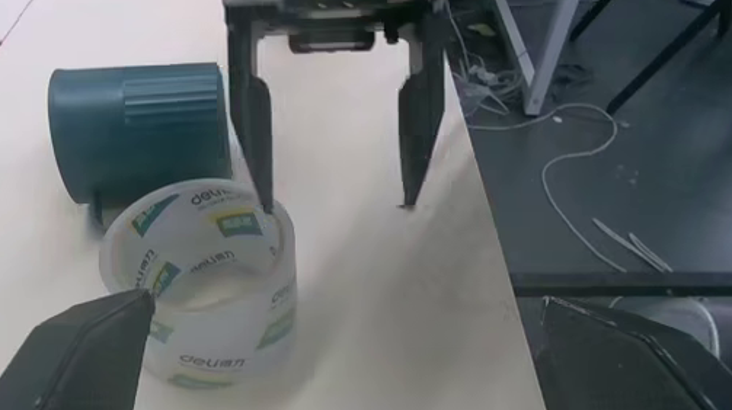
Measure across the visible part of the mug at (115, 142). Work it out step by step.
Real size ≈ 9.1 cm
Opposite edges: (54, 149), (225, 132)
Size in pixels = √((225 − 54)² + (149 − 132)²) = 172 px
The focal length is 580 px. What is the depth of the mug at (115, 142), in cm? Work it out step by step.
Distance from the camera = focal length × real size ÷ size in pixels = 580 × 9.1 ÷ 172 = 30.7 cm
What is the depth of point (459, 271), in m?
0.323
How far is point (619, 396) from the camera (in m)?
0.078
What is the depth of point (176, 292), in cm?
28.0
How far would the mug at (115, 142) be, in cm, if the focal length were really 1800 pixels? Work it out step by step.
Distance from the camera = focal length × real size ÷ size in pixels = 1800 × 9.1 ÷ 172 = 95.2 cm
